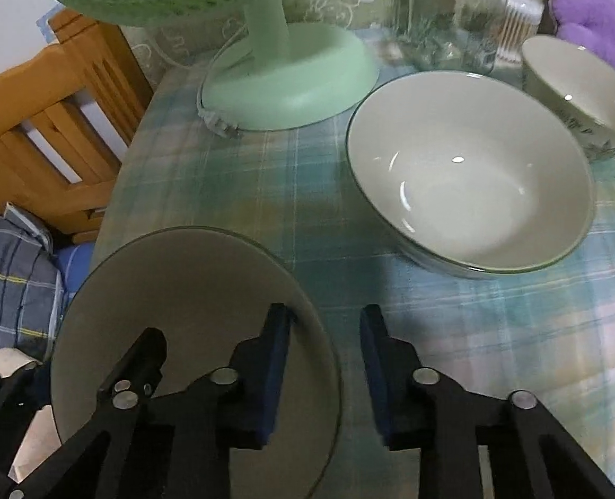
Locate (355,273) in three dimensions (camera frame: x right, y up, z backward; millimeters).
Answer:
(27, -14, -185)

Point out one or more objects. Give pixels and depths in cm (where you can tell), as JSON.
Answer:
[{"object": "purple plush", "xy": [607, 28]}, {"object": "large bowl", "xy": [469, 177], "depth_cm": 17.4}, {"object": "glass jar", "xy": [454, 12]}, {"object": "green fan", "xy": [283, 81], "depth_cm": 25.0}, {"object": "small bowl", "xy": [585, 103], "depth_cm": 18.6}]

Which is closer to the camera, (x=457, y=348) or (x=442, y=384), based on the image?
(x=442, y=384)

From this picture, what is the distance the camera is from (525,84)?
172 millimetres

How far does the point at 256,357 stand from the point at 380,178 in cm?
10.5

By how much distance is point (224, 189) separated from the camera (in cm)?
22.8

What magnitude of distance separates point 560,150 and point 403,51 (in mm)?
212

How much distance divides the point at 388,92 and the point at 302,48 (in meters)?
0.163

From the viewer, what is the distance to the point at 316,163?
0.227m

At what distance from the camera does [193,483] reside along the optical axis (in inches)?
1.85

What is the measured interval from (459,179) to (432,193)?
0.019m

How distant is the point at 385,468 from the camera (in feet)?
0.441

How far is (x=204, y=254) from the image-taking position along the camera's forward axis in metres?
0.133

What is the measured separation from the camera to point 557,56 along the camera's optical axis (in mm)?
178

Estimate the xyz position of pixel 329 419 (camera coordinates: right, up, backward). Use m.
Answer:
(0.007, -0.059, -0.101)

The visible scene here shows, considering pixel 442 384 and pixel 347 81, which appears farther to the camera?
pixel 347 81

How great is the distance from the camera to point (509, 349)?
5.90 inches
